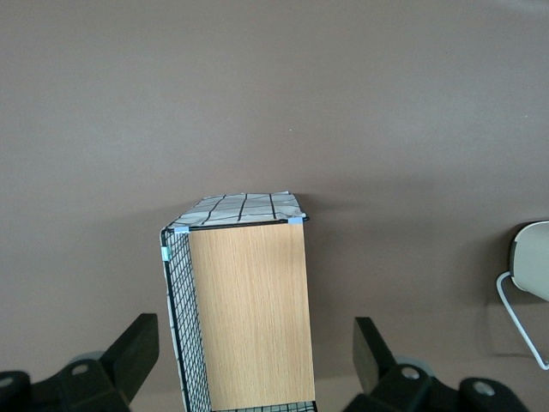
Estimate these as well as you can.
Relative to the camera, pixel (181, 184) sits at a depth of 559 mm.
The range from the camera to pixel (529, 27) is 542 mm.
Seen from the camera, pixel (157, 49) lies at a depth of 526 mm.
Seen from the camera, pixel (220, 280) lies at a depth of 394 mm.
